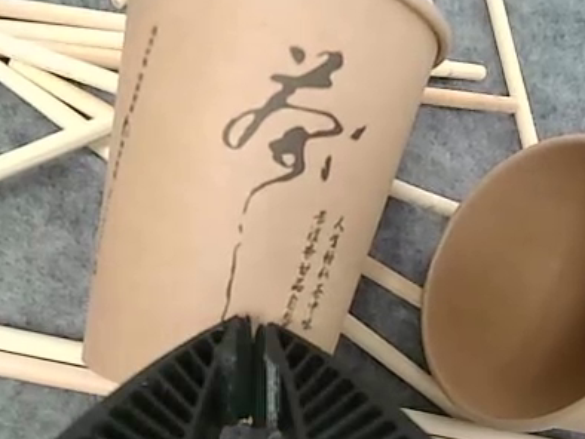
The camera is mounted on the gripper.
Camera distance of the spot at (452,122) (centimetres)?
Approximately 22.3cm.
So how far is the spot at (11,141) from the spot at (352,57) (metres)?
It's about 0.096m.
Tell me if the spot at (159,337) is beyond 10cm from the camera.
yep
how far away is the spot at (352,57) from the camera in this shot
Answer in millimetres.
Depth: 128mm.
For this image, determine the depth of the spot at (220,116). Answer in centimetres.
The depth is 12.6cm.
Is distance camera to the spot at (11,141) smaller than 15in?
yep
